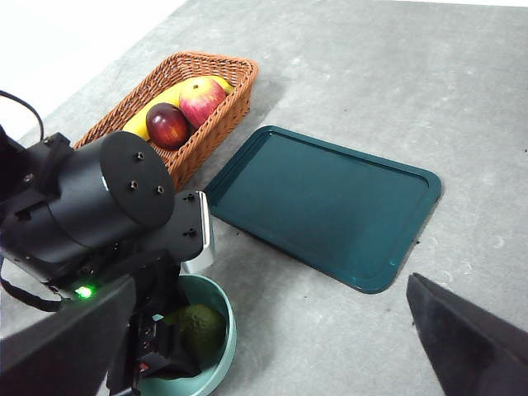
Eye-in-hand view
Relative to where the hand is now, is the dark green tray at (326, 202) left or right?
=> right
How much more must the gripper move forward for its fingers to be level with the dark green tray in m?
=> 0.304 m
